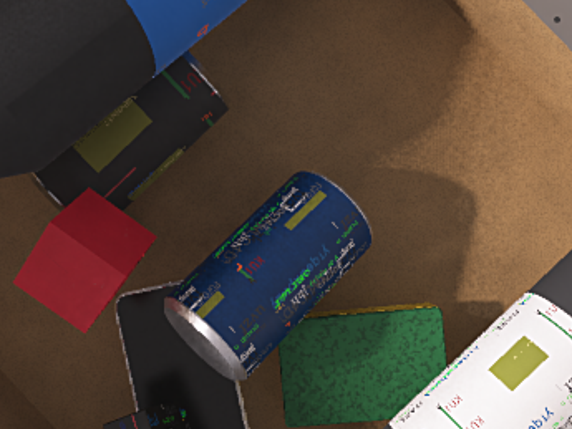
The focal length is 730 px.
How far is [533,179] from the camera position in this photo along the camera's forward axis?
0.49 metres

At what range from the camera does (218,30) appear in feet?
1.63

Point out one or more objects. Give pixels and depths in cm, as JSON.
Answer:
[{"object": "can", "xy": [138, 138], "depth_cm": 43.1}, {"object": "cube", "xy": [83, 259], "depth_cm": 38.7}]

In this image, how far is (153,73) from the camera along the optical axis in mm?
386

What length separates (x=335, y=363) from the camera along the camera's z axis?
0.46 m

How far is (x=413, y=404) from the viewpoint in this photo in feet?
1.36

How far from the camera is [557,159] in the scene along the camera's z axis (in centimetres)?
49.2
